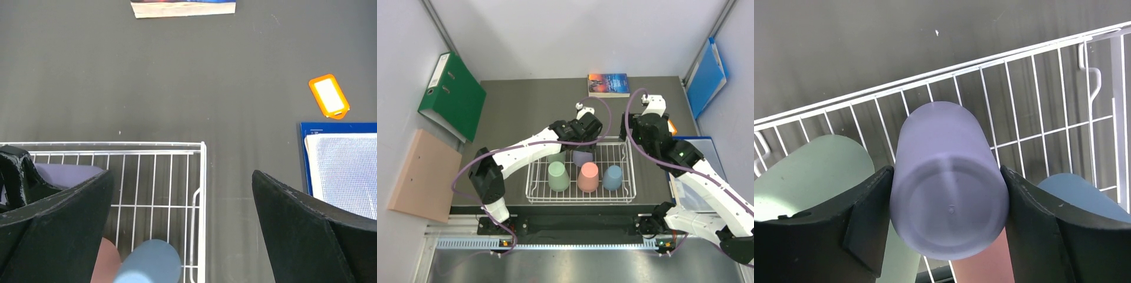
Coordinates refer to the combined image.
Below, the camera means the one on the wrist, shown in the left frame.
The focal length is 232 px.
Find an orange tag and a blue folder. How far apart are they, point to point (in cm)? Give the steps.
Orange tag: at (329, 95), depth ~ 42.1 cm
Blue folder: at (336, 128), depth ~ 40.1 cm
Gap across the image ~ 6.1 cm
Depth gap = 42.1 - 40.1 = 2.0 cm
Distance = sqrt(gap across the image**2 + depth gap**2) = sqrt(6.1**2 + 2.0**2) = 6.4 cm
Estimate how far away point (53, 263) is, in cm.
8.2
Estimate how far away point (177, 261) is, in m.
0.318
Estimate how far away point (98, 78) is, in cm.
46.6
